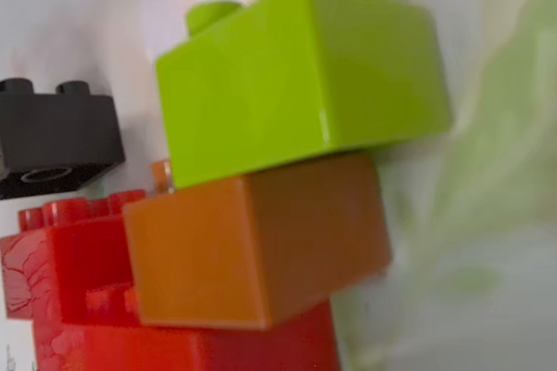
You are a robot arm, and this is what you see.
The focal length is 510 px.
Please report the distance between the lens and the orange-brown brick. A rough figure will do.
About 8 cm
wondering how long the orange-brown brick is
A rough figure will do.
About 5 cm
